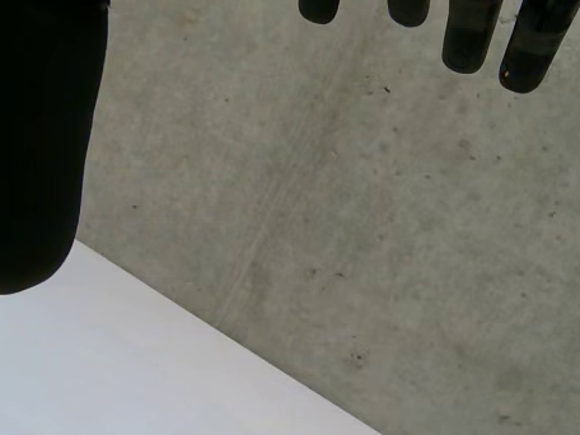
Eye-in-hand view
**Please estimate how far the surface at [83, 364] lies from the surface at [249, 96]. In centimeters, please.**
42.3 cm

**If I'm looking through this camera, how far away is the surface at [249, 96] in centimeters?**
74.2 cm

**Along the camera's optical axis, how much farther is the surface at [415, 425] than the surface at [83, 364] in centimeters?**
10.9 cm

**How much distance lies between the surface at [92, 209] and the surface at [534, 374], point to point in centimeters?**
70.6 cm

